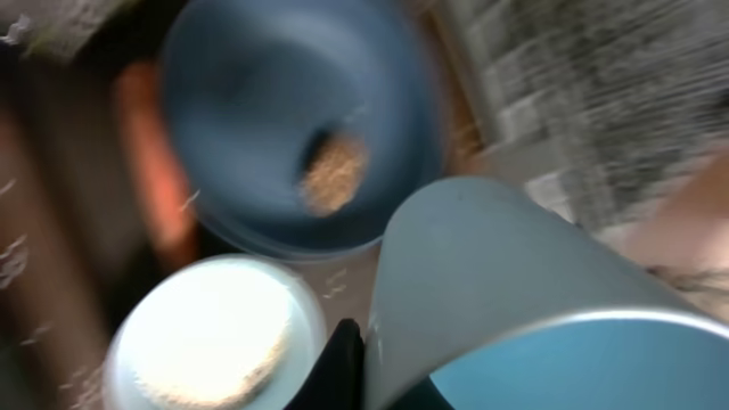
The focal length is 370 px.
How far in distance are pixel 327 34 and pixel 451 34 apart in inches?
4.72

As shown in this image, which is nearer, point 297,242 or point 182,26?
point 182,26

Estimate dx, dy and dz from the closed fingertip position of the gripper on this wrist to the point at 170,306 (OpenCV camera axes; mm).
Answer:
(-116, 27, 123)

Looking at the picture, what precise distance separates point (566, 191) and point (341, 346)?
1.025 feet

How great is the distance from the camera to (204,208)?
0.265 metres

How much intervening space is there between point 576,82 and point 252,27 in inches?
14.23

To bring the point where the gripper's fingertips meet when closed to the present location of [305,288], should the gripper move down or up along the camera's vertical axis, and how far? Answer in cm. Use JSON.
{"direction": "down", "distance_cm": 3.4}

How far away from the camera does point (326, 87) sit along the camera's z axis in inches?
12.21

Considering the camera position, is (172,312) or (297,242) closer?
(172,312)

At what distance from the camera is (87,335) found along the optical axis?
0.233m

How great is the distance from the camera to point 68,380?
0.228 m

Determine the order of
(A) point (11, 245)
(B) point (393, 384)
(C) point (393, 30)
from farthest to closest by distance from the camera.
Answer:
(C) point (393, 30), (A) point (11, 245), (B) point (393, 384)

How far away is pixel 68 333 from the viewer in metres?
0.229

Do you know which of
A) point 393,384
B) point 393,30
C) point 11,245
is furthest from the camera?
point 393,30

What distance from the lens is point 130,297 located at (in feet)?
0.798

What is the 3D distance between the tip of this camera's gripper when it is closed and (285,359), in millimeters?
197

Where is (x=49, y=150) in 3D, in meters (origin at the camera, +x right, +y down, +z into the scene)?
(-0.196, -0.034, 0.226)

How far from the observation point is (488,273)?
6.9cm

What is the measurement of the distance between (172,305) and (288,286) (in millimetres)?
69

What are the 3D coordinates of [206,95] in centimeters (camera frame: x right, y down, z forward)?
(-11.5, -7.9, 26.3)

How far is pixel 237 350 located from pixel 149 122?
6.56 inches

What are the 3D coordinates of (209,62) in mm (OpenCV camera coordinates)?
(-112, -102, 260)

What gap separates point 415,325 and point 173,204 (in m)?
0.225

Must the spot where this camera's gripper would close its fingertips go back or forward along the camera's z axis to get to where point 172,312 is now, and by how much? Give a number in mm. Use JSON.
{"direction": "forward", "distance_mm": 128}

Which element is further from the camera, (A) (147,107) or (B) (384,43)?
(B) (384,43)

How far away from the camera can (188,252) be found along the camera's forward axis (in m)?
0.259

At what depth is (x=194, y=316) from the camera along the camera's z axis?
24.0 centimetres
